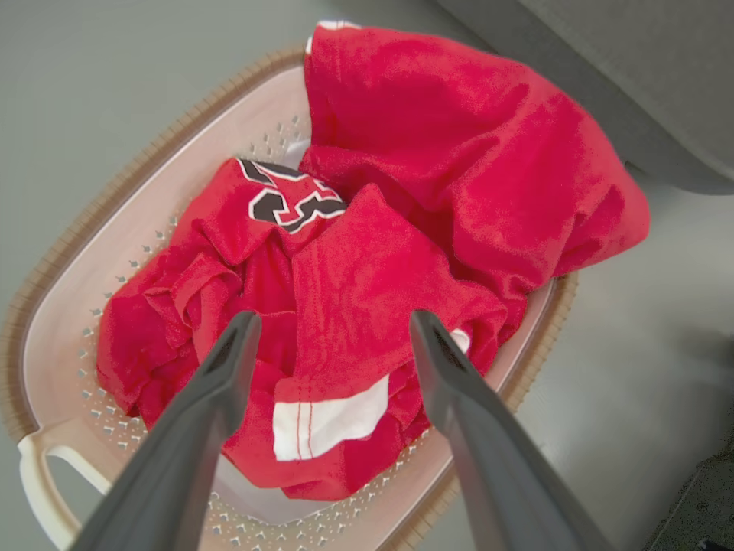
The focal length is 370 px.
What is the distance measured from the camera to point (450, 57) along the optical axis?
19.3 cm

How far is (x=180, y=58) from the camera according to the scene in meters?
0.403

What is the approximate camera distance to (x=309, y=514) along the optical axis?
0.801ft

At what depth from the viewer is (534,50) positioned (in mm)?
335

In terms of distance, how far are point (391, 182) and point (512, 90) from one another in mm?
73

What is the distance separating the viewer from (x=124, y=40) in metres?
0.398

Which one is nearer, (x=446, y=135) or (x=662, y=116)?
(x=446, y=135)

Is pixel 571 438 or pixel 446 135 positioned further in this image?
pixel 571 438

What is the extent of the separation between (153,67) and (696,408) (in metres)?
0.641

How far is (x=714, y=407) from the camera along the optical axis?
354 millimetres

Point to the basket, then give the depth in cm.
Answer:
(66, 321), 20.1 cm

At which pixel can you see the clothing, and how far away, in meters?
[372,253], 0.194 meters

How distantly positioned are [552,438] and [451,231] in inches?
10.39

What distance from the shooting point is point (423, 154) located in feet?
0.706

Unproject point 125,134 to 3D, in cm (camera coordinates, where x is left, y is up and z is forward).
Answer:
(25.3, 14.9, 36.9)

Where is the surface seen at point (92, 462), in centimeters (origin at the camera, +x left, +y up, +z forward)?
(15.4, -10.6, 18.7)

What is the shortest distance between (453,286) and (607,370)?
0.261m

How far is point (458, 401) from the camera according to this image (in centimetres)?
7.8

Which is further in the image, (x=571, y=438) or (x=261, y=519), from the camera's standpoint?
(x=571, y=438)
